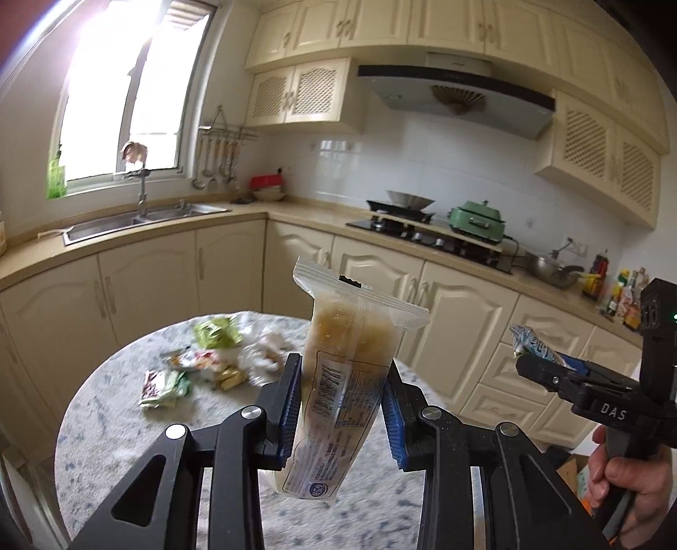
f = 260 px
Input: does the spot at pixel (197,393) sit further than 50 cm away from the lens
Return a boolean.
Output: false
